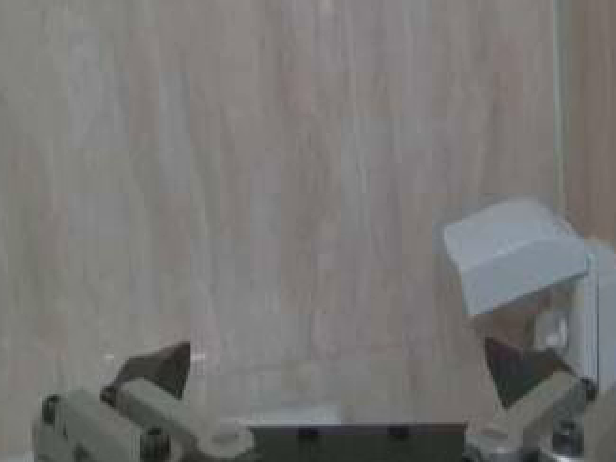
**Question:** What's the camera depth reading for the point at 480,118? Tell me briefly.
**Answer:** Somewhere near 67.2cm.

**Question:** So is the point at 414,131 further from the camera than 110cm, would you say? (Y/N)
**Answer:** N.

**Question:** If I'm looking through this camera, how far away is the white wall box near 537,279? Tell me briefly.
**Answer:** 55.5cm, roughly.

